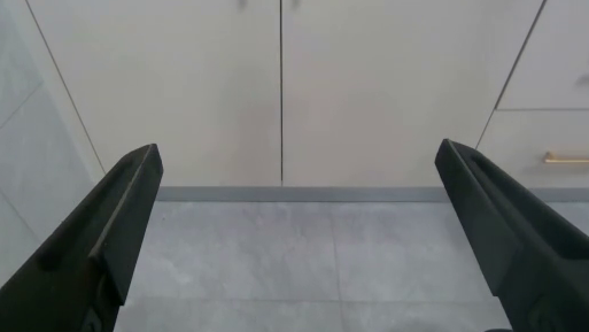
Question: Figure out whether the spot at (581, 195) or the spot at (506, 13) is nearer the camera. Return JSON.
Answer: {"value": "spot at (506, 13)"}

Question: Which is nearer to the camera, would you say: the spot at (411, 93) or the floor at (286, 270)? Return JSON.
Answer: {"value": "spot at (411, 93)"}

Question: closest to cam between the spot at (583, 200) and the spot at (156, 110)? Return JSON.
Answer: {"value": "spot at (156, 110)"}

